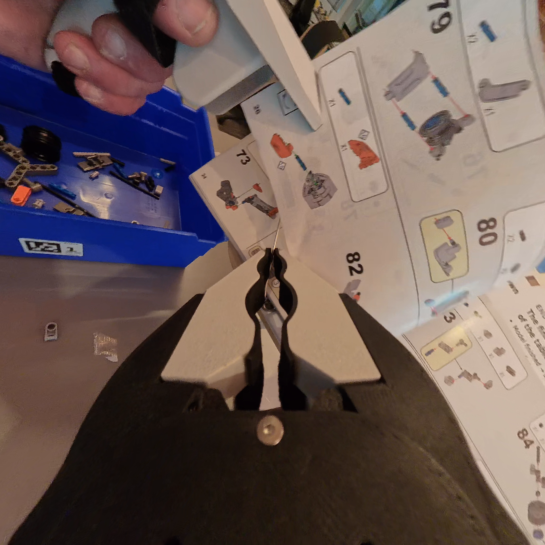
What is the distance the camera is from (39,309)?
21.2 centimetres

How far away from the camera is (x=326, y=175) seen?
127 mm

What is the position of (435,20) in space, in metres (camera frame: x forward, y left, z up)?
(0.101, -0.072, 0.112)

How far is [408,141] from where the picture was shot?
0.373 ft

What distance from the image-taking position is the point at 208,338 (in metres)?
0.075

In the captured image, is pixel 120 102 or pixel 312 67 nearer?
pixel 312 67

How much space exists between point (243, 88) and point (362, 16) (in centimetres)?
730.6

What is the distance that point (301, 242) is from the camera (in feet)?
0.448

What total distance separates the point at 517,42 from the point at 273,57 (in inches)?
4.01

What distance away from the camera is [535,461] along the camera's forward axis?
151 millimetres

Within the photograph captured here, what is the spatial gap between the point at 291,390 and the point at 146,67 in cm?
33.4

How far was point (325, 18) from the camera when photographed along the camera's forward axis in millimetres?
4515

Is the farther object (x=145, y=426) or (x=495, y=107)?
(x=495, y=107)

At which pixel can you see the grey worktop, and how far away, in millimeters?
(73,309), 226 millimeters

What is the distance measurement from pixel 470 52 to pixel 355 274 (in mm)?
109

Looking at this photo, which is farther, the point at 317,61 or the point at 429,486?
the point at 317,61

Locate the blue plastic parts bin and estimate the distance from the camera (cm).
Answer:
(97, 236), 19.9 cm

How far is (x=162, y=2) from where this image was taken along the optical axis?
0.304 feet

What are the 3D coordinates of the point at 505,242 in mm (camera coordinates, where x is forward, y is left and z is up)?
(105, -107, 14)
